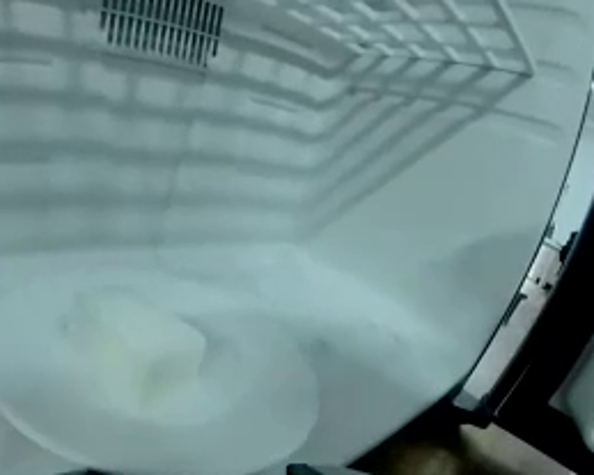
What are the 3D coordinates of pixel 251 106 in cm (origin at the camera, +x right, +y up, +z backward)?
(-3.4, 10.8, -28.4)

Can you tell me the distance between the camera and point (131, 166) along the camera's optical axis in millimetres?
226

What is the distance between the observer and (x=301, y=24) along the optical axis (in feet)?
0.906

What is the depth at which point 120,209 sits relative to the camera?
229mm

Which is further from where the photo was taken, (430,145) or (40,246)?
(430,145)

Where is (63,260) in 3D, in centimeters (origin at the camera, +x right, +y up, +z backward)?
(-16.0, -1.1, -20.4)

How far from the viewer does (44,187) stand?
0.184 meters

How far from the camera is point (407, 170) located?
0.300 meters

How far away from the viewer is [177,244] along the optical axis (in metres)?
0.274

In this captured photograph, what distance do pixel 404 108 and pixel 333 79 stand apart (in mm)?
76

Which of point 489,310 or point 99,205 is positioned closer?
point 99,205

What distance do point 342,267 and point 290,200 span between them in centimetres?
8.3

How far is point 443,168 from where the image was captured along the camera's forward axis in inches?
11.01

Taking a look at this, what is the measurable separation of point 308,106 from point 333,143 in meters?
0.042

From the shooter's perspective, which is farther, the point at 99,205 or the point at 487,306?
the point at 487,306

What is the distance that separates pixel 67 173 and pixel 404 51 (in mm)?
270

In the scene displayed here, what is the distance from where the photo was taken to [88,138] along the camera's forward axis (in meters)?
0.198

